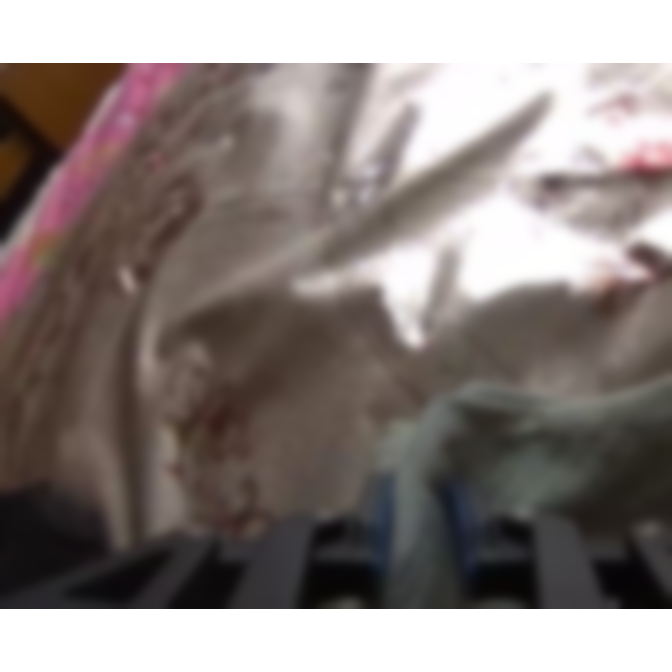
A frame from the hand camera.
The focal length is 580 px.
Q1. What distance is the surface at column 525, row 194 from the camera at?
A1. 25.5 cm.

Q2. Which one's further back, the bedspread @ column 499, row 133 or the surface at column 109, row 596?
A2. The bedspread @ column 499, row 133.

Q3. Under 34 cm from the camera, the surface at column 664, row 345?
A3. Yes.

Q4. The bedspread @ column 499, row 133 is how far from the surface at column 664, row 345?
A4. 15.2 cm.

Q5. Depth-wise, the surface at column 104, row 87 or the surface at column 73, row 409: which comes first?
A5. The surface at column 73, row 409.

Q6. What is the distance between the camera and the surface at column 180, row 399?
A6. 28.4 cm.

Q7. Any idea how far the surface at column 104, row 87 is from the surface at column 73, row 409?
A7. 113.2 cm.

